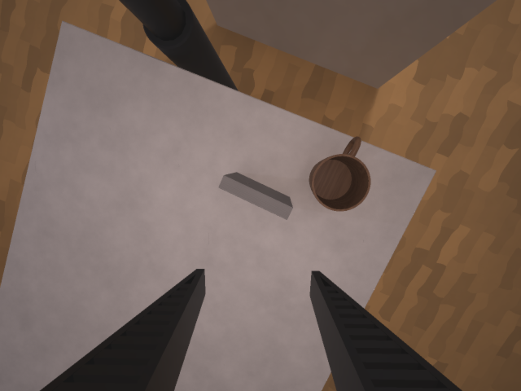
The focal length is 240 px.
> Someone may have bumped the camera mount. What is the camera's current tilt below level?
81 degrees
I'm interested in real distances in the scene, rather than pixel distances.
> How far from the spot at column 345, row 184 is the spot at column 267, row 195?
16.8 centimetres
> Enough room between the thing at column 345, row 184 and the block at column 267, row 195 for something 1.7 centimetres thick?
yes
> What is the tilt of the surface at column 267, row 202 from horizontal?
1 degree
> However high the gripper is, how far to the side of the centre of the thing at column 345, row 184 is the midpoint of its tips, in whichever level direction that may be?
11.1 centimetres
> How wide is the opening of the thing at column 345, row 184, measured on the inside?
8.2 centimetres
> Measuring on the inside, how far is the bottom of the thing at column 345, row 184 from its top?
7.0 centimetres
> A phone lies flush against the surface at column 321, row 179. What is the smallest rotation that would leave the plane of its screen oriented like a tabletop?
0 degrees
